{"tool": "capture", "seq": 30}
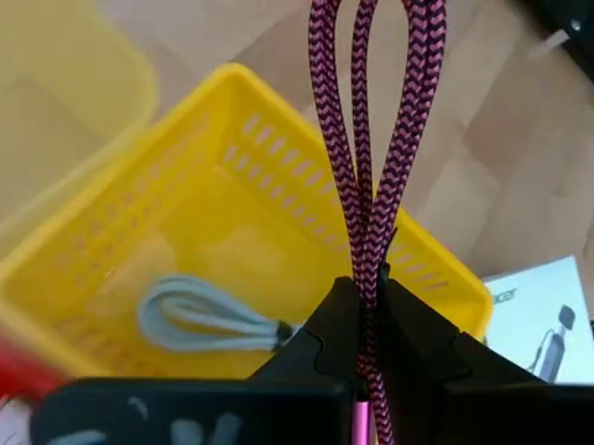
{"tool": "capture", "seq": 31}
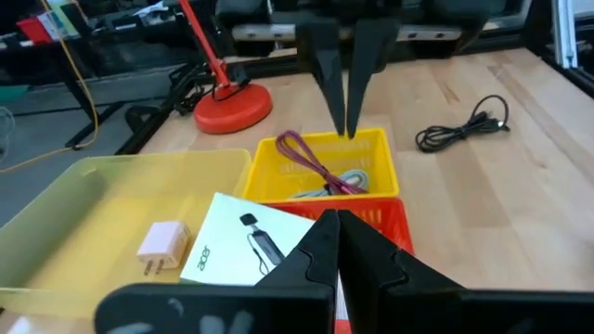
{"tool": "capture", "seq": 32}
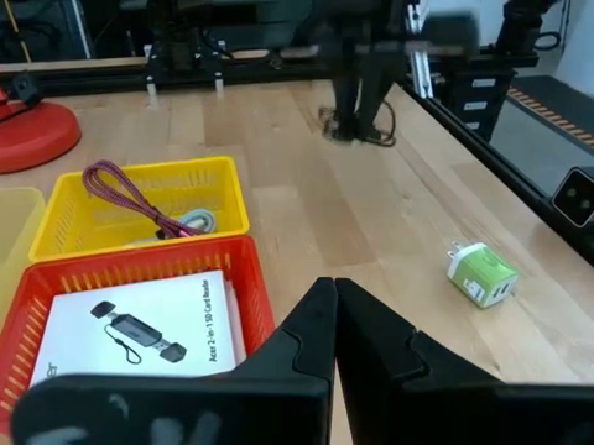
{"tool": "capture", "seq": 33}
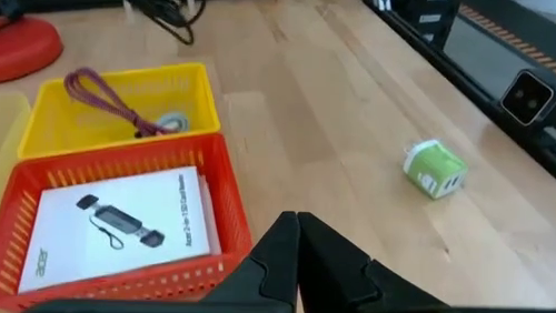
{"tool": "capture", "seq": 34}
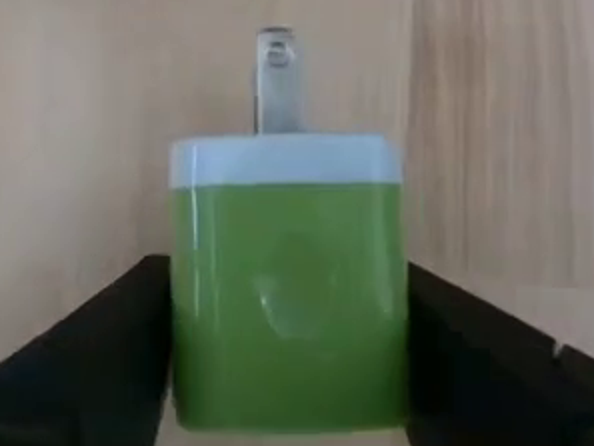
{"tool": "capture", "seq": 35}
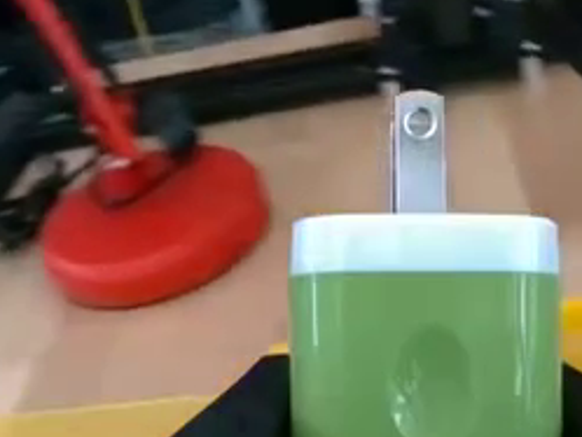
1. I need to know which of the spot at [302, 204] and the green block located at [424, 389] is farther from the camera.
The spot at [302, 204]
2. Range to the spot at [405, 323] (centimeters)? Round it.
8 cm
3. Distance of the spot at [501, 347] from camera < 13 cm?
Yep
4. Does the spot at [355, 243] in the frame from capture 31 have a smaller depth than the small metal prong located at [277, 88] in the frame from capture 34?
Yep
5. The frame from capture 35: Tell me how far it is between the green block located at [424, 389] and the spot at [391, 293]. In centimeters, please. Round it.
1 cm
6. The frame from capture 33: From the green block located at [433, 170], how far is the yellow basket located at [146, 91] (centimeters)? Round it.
28 cm
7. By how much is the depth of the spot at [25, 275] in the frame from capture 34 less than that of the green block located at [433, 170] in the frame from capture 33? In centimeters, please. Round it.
20 cm
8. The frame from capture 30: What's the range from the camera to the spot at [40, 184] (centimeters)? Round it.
17 cm
